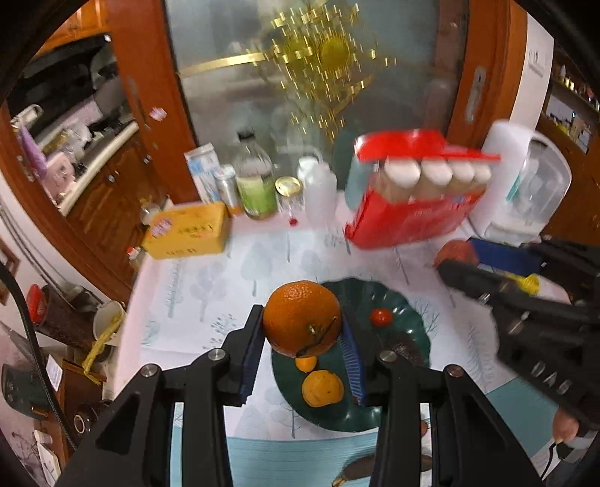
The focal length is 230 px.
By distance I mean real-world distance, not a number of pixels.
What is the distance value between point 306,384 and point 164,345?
252 mm

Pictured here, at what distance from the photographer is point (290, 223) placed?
0.474m

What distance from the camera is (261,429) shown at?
25.6 cm

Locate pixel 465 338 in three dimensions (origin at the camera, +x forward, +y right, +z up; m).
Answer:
(0.311, 0.295, -0.150)

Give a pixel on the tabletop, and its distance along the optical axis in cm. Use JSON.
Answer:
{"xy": [225, 270], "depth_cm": 41.6}

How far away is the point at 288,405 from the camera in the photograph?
0.277 meters

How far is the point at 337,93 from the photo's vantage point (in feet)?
1.207

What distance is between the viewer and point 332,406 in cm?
26.8

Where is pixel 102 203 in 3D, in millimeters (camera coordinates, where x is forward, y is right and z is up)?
(904, -1076, 278)

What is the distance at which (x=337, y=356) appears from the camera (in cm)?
31.3

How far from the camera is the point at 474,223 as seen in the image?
440 millimetres

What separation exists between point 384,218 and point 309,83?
0.295 meters

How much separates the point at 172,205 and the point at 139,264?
2.702 feet

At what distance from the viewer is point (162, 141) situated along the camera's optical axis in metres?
0.398

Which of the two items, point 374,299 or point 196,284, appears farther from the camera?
point 196,284

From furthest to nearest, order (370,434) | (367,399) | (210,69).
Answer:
(210,69)
(370,434)
(367,399)

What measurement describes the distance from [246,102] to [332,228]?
0.317m

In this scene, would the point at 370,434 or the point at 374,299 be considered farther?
the point at 374,299
